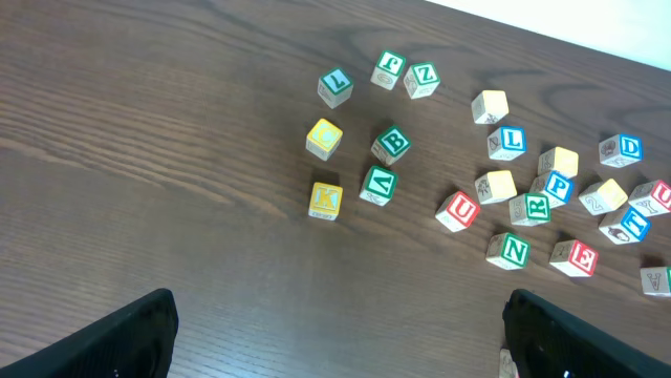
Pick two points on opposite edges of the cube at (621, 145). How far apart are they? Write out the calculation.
Actual span ≈ 4.2 cm
Edge pixels: (621, 134), (621, 167)
Apparent span = 167 - 134 = 33 px
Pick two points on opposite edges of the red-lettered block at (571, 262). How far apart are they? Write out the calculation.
Actual span ≈ 4.0 cm
Edge pixels: (566, 274), (582, 242)
Apparent span = sqrt((582 - 566)^2 + (274 - 242)^2) = 36 px
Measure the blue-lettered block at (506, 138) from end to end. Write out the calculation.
Actual span ≈ 4.0 cm
Edge pixels: (506, 126), (506, 160)
Apparent span = 160 - 126 = 34 px
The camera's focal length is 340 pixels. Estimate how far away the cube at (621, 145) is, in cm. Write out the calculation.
Depth = focal length * actual span / apparent span = 340 * 4.2 / 33 = 43.3 cm
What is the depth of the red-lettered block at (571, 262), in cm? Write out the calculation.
Depth = focal length * actual span / apparent span = 340 * 4.0 / 36 = 37.8 cm
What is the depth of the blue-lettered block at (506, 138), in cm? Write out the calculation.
Depth = focal length * actual span / apparent span = 340 * 4.0 / 34 = 40.0 cm
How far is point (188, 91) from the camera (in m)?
0.396
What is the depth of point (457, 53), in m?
0.462
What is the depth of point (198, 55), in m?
0.411
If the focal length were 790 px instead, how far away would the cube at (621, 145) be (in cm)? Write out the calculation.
Depth = focal length * actual span / apparent span = 790 * 4.2 / 33 = 100.5 cm
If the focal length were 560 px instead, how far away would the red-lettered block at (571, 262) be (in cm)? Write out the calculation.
Depth = focal length * actual span / apparent span = 560 * 4.0 / 36 = 62.2 cm
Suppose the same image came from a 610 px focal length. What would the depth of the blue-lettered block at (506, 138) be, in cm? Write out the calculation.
Depth = focal length * actual span / apparent span = 610 * 4.0 / 34 = 71.8 cm
